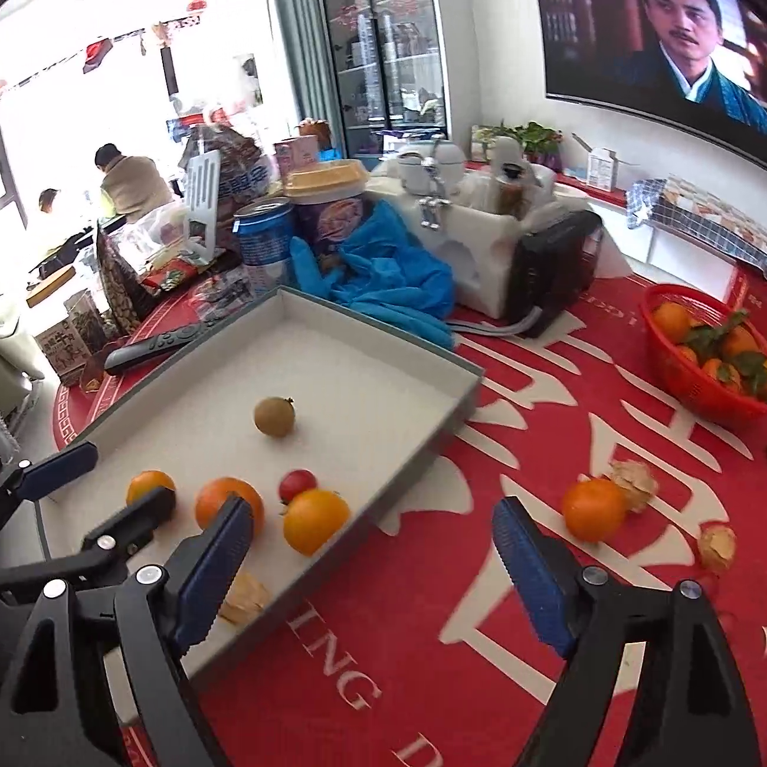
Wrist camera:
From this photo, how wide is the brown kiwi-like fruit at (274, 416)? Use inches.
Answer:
1.1 in
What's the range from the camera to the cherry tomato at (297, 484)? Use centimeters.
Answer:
19.1 cm
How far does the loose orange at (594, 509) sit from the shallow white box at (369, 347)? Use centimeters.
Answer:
19.7 cm
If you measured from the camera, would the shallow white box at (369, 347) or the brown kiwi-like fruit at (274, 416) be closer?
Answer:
the brown kiwi-like fruit
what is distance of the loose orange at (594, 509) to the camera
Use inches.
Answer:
5.9 in
